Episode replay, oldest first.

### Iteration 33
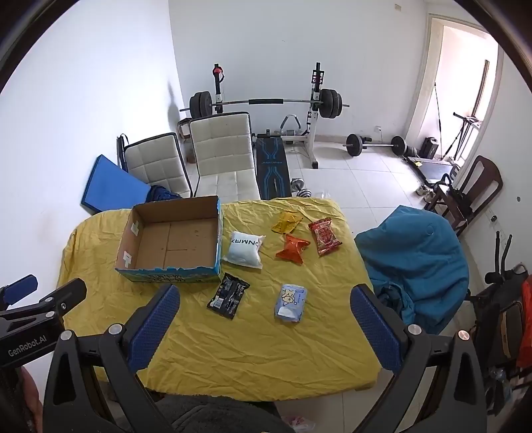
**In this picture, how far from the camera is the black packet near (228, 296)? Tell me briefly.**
The depth of the black packet near (228, 296) is 56 centimeters.

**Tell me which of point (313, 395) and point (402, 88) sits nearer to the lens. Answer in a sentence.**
Of point (313, 395) and point (402, 88), the shallower in depth is point (313, 395).

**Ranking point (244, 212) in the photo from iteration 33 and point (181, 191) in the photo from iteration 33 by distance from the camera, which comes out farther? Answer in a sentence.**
Comparing point (244, 212) in the photo from iteration 33 with point (181, 191) in the photo from iteration 33, the object at greater depth is point (181, 191) in the photo from iteration 33.

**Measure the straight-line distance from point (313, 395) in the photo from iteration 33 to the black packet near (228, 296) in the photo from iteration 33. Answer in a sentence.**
Measured point to point, point (313, 395) in the photo from iteration 33 and the black packet near (228, 296) in the photo from iteration 33 are 38 centimeters apart.


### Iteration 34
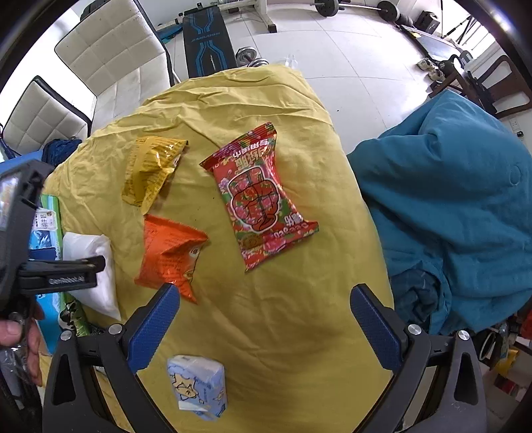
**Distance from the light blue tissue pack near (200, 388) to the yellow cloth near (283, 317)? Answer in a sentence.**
The estimated distance from the light blue tissue pack near (200, 388) to the yellow cloth near (283, 317) is 14 centimeters.

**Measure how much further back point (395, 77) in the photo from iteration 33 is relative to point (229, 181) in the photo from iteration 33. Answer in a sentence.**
Point (395, 77) in the photo from iteration 33 is farther from the camera than point (229, 181) in the photo from iteration 33 by 28 centimeters.

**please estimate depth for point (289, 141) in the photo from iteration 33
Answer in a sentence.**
The distance between the lens and point (289, 141) in the photo from iteration 33 is 237 centimeters.

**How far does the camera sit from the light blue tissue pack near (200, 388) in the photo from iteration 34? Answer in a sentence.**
The light blue tissue pack near (200, 388) in the photo from iteration 34 is at a depth of 18 centimeters.

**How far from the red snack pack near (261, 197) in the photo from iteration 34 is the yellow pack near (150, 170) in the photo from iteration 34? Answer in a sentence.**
From the yellow pack near (150, 170) in the photo from iteration 34 to the red snack pack near (261, 197) in the photo from iteration 34 it is 13 centimeters.

